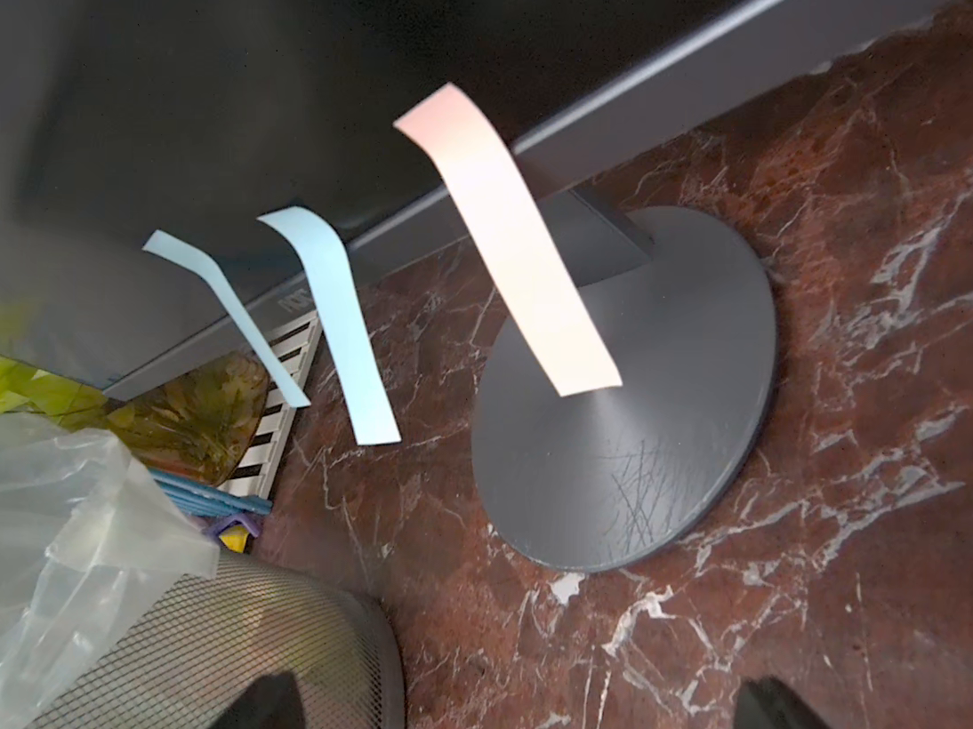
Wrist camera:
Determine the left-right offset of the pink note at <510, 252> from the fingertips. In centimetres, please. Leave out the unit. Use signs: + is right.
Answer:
-0.2
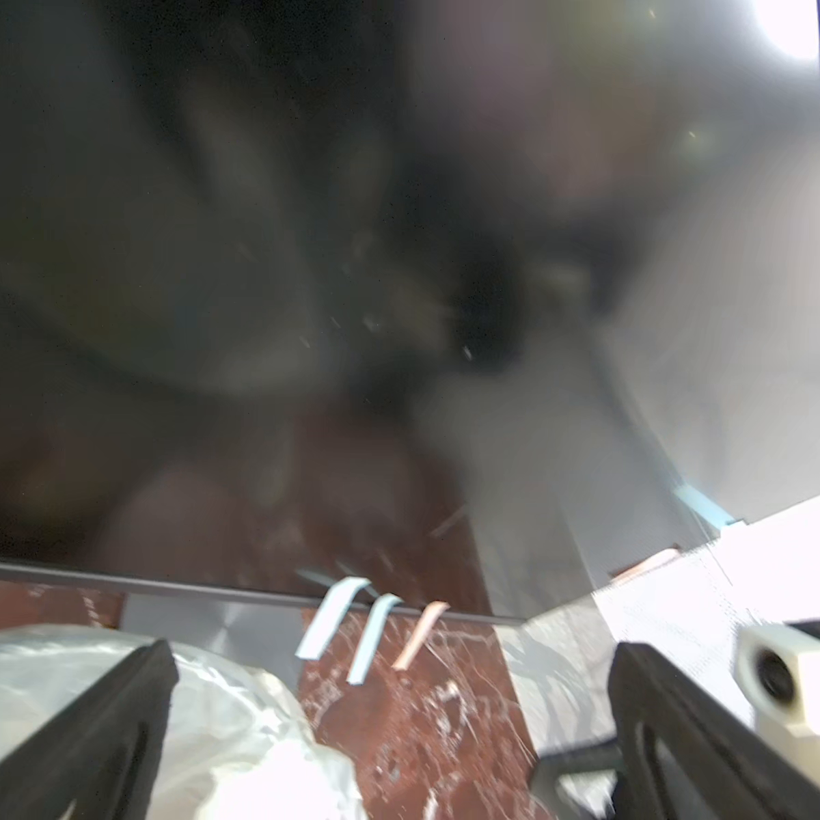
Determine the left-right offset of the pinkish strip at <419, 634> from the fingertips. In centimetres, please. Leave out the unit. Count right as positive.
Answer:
2.8
